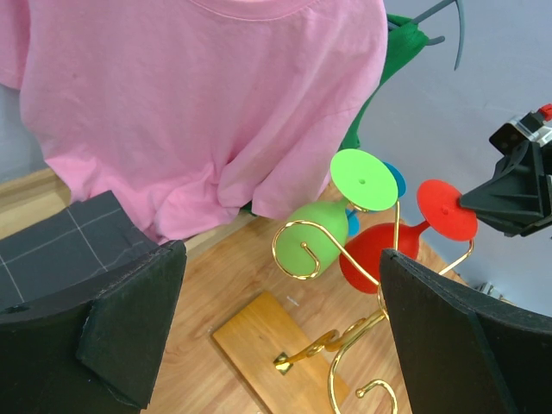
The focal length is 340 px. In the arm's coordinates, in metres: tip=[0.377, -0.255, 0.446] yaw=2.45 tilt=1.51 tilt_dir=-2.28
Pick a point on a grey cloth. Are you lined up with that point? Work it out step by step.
Grey cloth: pixel (89, 239)
Where the gripper would land if lowered straight down: (182, 388)
Gap right in the image ≈ -0.176 m
Gap up in the image ≈ 0.176 m
Image right, in the arm's axes = (cos(yaw), sin(yaw)) = (cos(2.45), sin(2.45)) = (-0.770, 0.638)
Image up, in the arm's axes = (-sin(yaw), cos(yaw)) = (-0.638, -0.770)
Move = gap right · image right + gap up · image up = -0.176 · (-0.770, 0.638) + 0.176 · (-0.638, -0.770) = (0.023, -0.248) m
New position = tip + move = (0.377, -0.255) + (0.023, -0.248) = (0.400, -0.503) m
Distance to move = √(0.023² + (-0.248)²) = 0.249 m
Lined up (within 0.02 m)? 0.249 ≥ 0.02, so no
